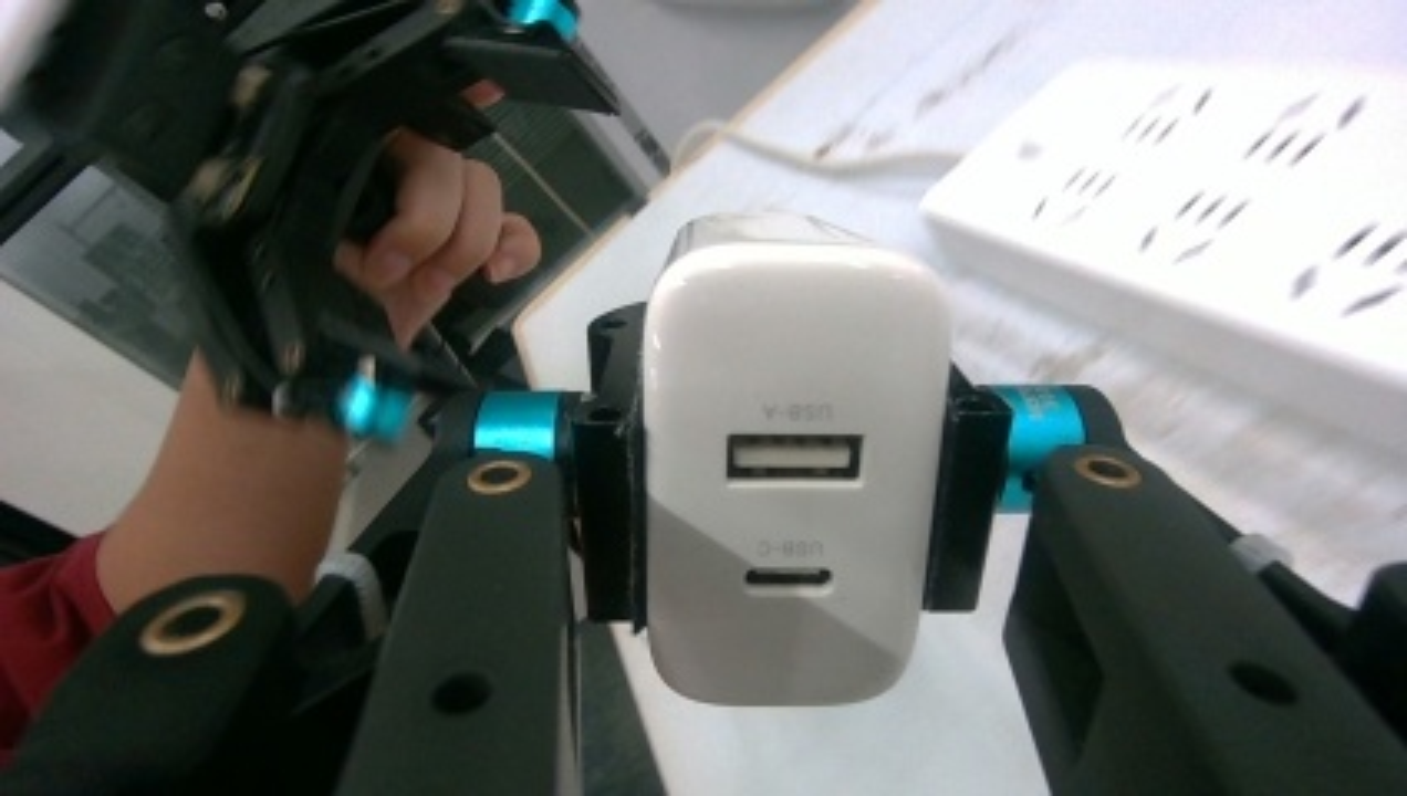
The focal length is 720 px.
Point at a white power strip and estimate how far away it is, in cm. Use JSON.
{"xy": [1179, 197], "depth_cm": 20.2}
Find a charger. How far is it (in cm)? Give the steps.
Location: (794, 353)
Edges: (645, 461), (937, 461)
Apparent size = 937 - 645 = 292 px
Actual size ≈ 3.3 cm
Distance = focal length * actual size / apparent size = 720 * 3.3 / 292 = 8.1 cm
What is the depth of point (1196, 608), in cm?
5.7
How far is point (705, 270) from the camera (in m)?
0.076
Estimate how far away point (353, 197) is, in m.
0.203
